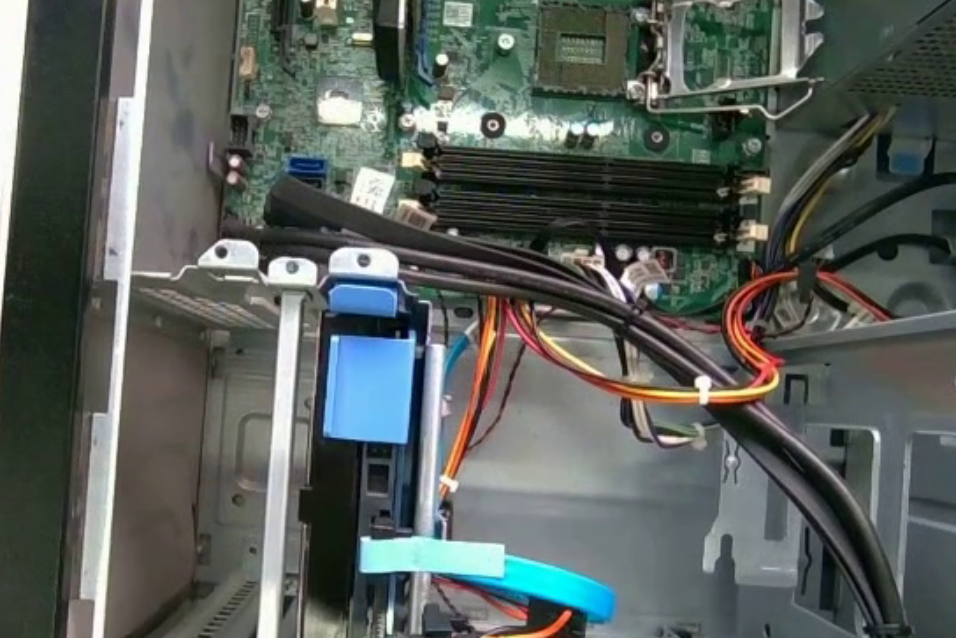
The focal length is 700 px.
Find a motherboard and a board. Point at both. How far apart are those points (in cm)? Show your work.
Motherboard: at (454, 95), depth ≈ 31.8 cm
Board: at (470, 7), depth ≈ 32.0 cm
Offset across the image ≈ 4.3 cm
Depth offset = 32.0 - 31.8 = 0.2 cm
Total distance = sqrt(offset across the image^2 + depth offset^2) = sqrt(4.3^2 + 0.2^2) = 4.3 cm
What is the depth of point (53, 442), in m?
0.160
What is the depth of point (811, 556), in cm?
31.6
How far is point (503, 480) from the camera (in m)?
0.333
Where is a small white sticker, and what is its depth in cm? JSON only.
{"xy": [371, 183], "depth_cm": 24.9}
